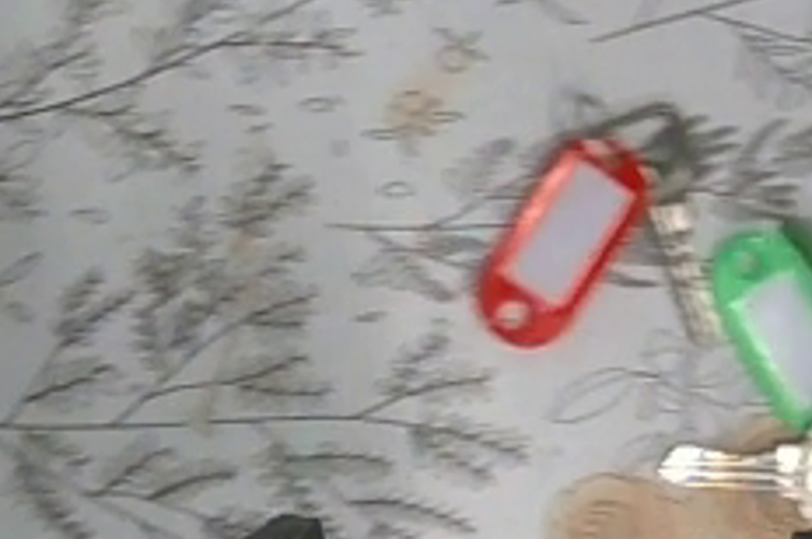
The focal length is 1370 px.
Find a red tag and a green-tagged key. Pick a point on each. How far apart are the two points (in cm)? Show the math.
Red tag: pixel (554, 257), depth ≈ 29.1 cm
Green-tagged key: pixel (789, 327), depth ≈ 30.4 cm
Offset across the image ≈ 5.4 cm
Depth offset = 30.4 - 29.1 = 1.3 cm
Straight-line distance = √(offset across the image² + depth offset²) = √(5.4² + 1.3²) = 5.6 cm
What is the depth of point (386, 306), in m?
0.285
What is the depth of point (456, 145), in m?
0.288
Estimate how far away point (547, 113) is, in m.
0.292
